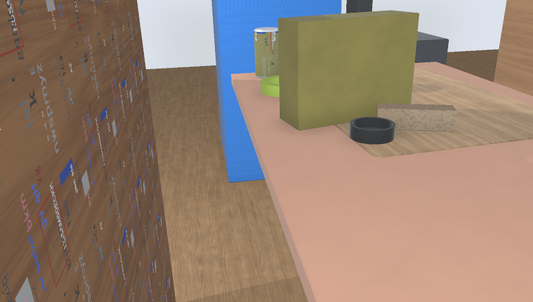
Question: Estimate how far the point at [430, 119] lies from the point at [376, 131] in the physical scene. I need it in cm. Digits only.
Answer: 11.4

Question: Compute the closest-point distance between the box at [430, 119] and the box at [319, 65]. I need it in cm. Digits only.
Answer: 2.3

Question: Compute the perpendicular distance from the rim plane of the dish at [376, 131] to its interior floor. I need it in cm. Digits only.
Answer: 1.7

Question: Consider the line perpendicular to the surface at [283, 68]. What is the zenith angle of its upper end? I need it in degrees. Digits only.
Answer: 90

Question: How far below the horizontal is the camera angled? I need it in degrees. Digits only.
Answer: 22

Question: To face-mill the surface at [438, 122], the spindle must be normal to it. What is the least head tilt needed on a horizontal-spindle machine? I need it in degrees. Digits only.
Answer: 0

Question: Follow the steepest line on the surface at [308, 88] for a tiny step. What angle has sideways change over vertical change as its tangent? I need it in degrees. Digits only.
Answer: 0

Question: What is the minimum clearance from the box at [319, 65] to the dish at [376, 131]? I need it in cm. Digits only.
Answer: 4.3

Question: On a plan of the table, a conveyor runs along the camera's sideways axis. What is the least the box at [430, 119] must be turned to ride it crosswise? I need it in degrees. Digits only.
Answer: 78

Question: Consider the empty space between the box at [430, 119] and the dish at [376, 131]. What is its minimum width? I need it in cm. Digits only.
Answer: 0.4

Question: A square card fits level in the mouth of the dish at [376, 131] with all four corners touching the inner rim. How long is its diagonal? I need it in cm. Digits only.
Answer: 6.2

